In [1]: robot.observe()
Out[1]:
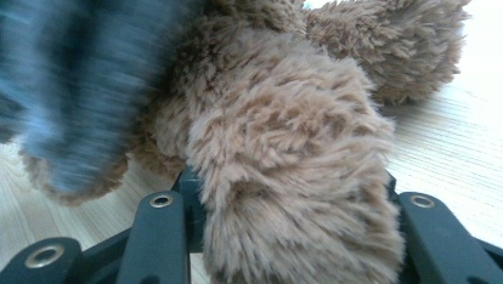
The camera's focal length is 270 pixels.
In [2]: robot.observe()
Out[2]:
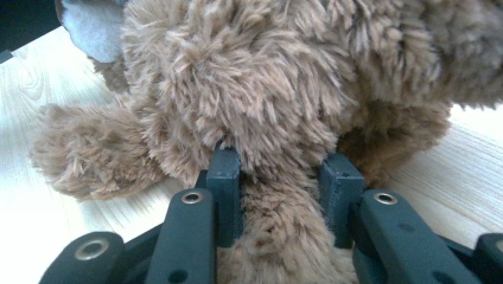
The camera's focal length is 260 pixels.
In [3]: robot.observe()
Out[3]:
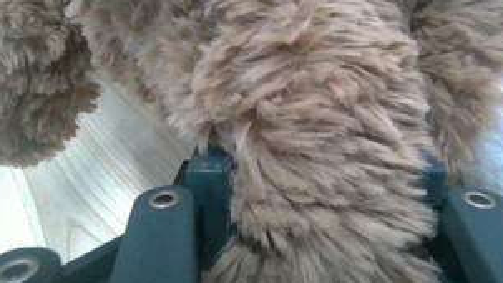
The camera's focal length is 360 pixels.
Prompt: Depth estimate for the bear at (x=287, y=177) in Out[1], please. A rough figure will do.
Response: About 6 centimeters

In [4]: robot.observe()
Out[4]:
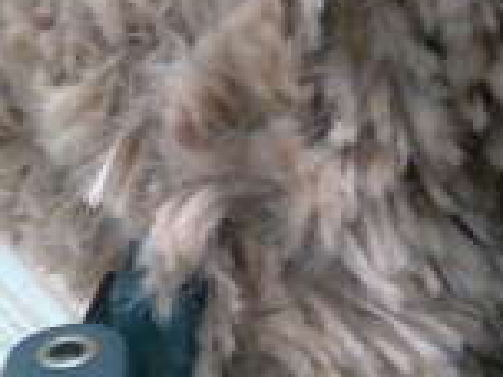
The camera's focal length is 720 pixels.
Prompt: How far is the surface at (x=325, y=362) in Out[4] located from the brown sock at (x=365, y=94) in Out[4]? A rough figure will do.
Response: About 3 centimeters

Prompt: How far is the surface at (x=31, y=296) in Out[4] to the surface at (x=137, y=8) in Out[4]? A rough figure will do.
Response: About 9 centimeters

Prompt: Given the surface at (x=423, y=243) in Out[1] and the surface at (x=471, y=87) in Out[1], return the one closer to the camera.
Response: The surface at (x=423, y=243) in Out[1]

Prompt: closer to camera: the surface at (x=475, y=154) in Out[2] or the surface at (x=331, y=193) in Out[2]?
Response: The surface at (x=331, y=193) in Out[2]

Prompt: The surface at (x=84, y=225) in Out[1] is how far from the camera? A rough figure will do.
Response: About 20 centimeters

